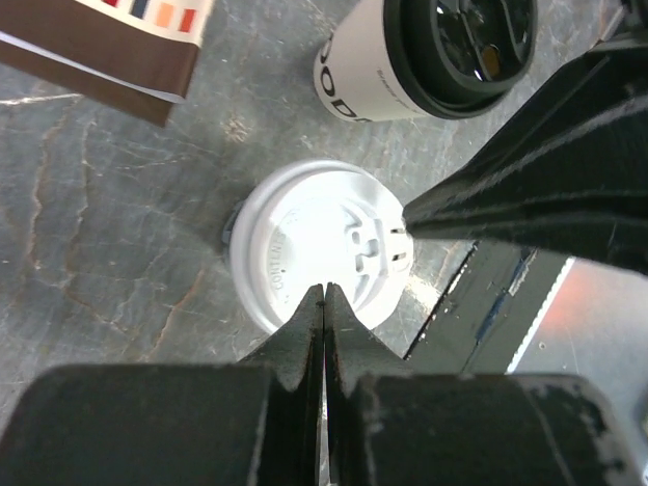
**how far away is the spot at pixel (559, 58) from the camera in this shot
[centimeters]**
39.3 cm.

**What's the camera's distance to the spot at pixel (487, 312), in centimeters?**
38.1 cm.

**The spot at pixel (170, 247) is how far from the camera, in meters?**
0.255 m.

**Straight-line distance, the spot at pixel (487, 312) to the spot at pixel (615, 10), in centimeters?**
35.0 cm.

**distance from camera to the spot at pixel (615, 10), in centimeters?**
42.4 cm.

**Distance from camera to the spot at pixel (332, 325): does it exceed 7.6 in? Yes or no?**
No.

